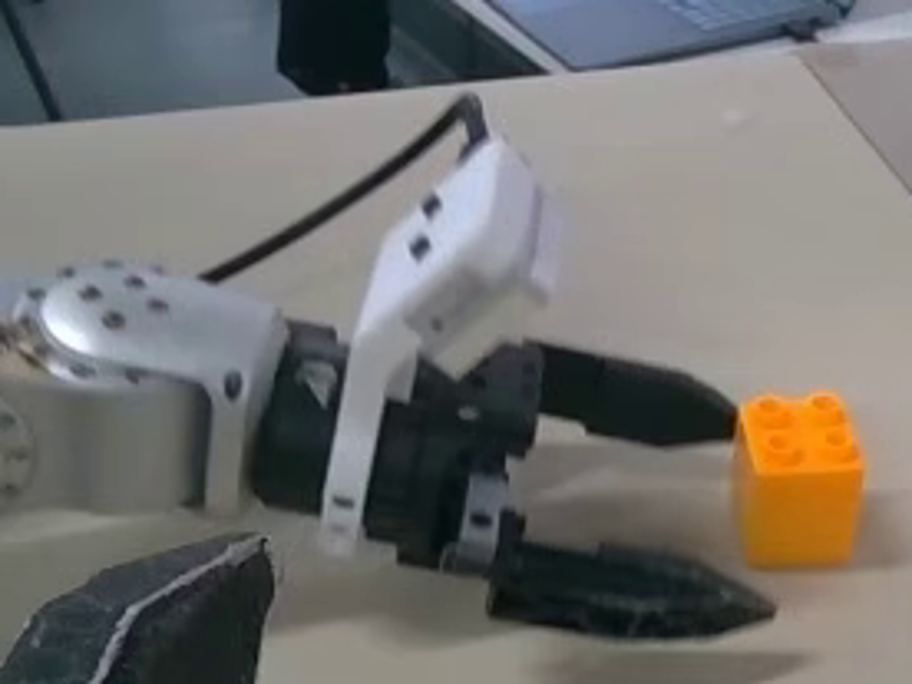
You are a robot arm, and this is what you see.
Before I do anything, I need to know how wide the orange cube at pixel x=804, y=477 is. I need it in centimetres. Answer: 3.4 centimetres wide.
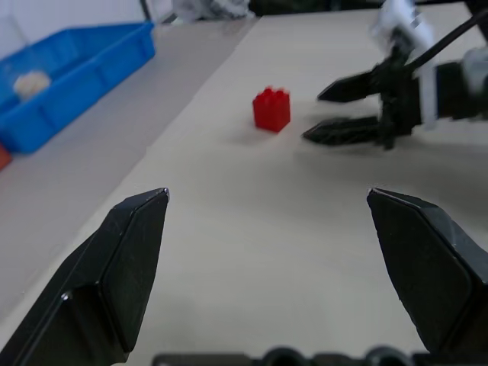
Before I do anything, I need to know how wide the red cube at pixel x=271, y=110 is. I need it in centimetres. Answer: 4.1 centimetres wide.
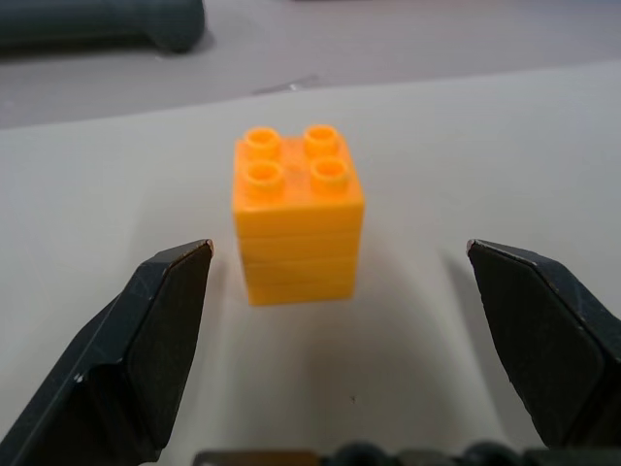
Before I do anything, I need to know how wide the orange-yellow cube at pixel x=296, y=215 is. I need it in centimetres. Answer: 3.1 centimetres wide.
